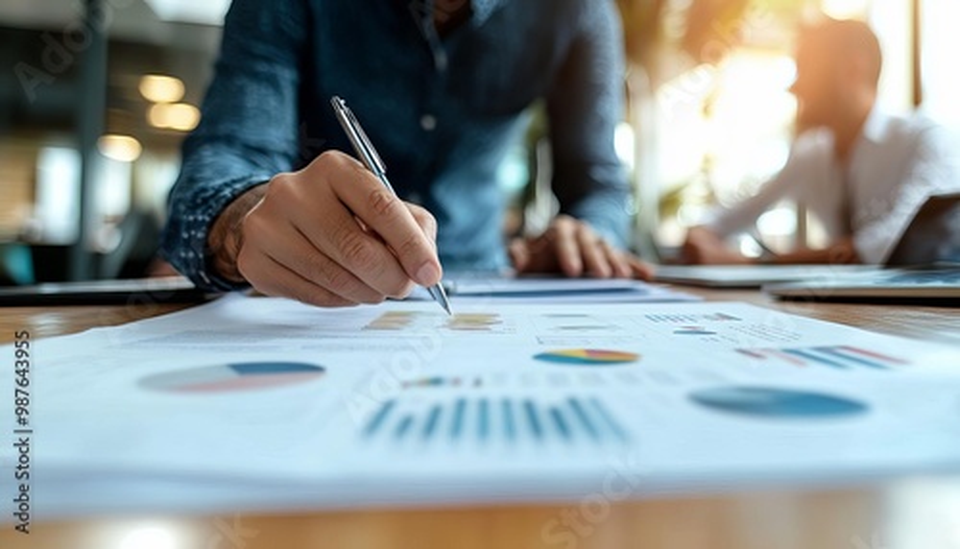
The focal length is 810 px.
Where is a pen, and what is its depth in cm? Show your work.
Location: (375, 169)
Edges: (336, 96), (450, 313)
Size in the image = √((450 - 336)² + (313 - 96)²) = 245 px
True size ≈ 13.0 cm
Depth = focal length × true size / size in the image = 810 × 13.0 / 245 = 43.0 cm
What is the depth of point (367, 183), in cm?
41.9
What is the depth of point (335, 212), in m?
0.43
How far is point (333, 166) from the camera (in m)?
0.43
